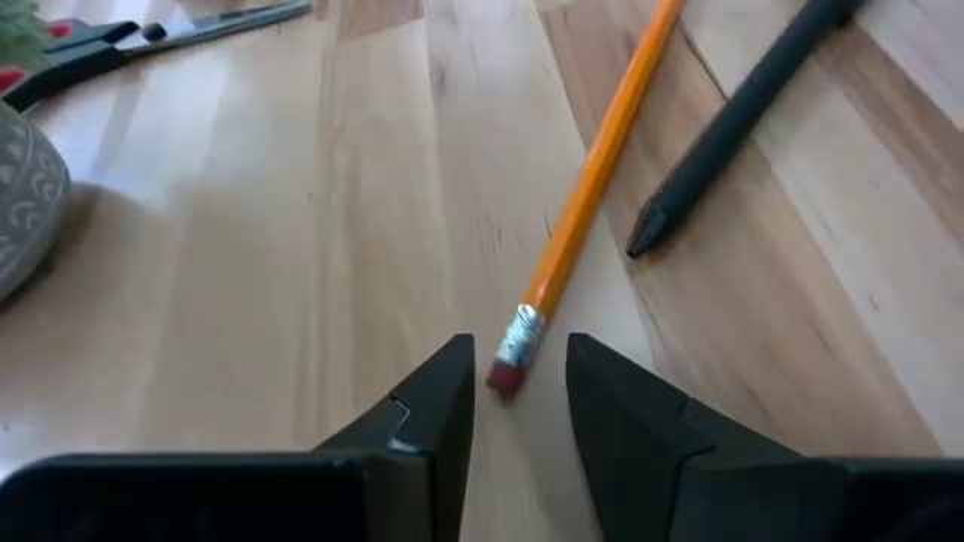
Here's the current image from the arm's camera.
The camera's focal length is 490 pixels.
quick one: does the plant at pixel (24, 36) move right or left to get to the orange pencil at pixel (539, 300)?
right
Is the tool center point of the end effector to the left of the black pen at pixel (717, 149)?
yes
Compared with the orange pencil at pixel (539, 300), is the black pen at pixel (717, 149) down or up in the picture?
up
In the image, going from the plant at pixel (24, 36) to the black pen at pixel (717, 149), is the direction up or down?
down
